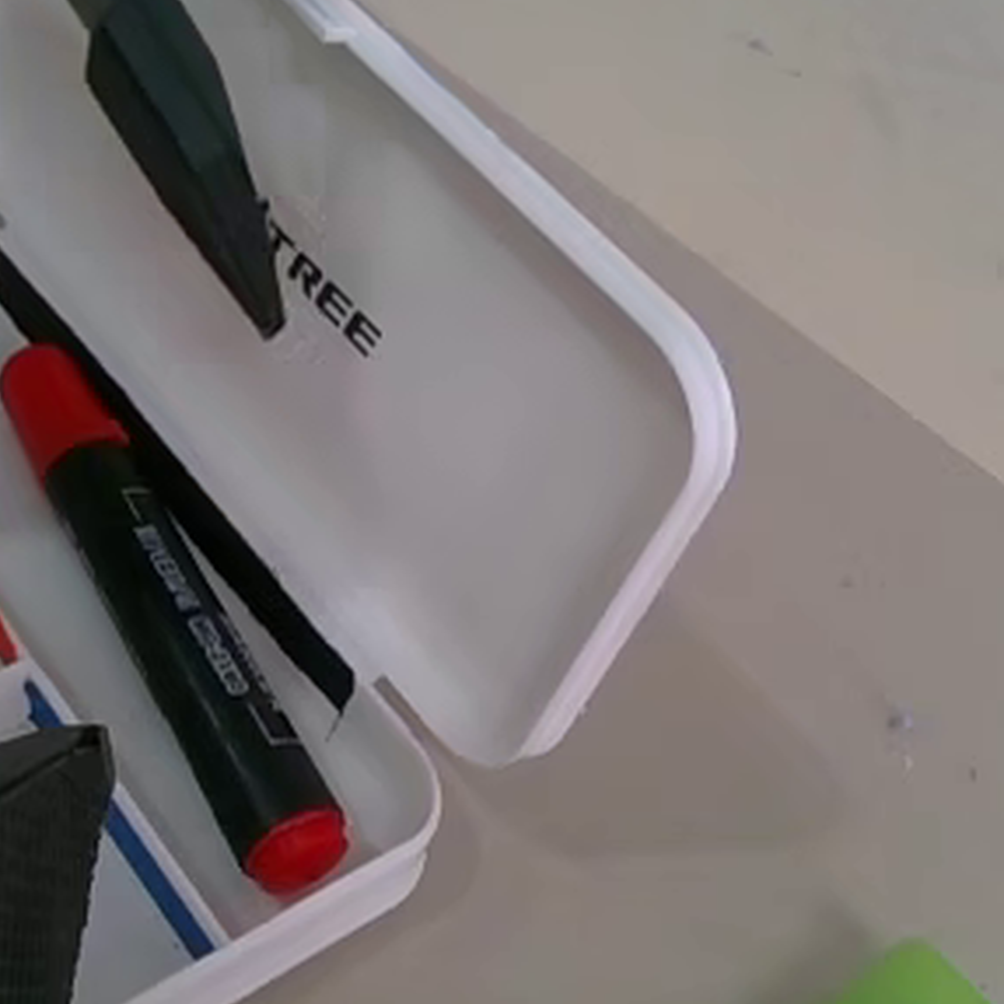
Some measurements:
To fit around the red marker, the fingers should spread 0.6 inches.
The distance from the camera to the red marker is 9.0 inches.
